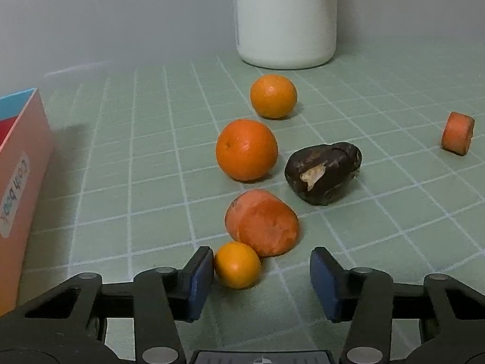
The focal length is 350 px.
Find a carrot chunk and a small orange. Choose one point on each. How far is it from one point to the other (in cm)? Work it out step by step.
Carrot chunk: pixel (261, 222), depth ≈ 16.6 cm
Small orange: pixel (237, 265), depth ≈ 15.0 cm
Difference in the image plane ≈ 2.0 cm
Depth difference = 16.6 - 15.0 = 1.6 cm
Distance = √(difference in the image plane² + depth difference²) = √(2.0² + 1.6²) = 2.6 cm
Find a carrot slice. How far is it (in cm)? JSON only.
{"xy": [457, 132], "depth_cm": 22.9}
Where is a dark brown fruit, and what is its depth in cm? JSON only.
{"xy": [322, 172], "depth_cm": 18.7}
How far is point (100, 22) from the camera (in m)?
0.413
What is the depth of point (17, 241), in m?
0.165
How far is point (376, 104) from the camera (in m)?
0.316
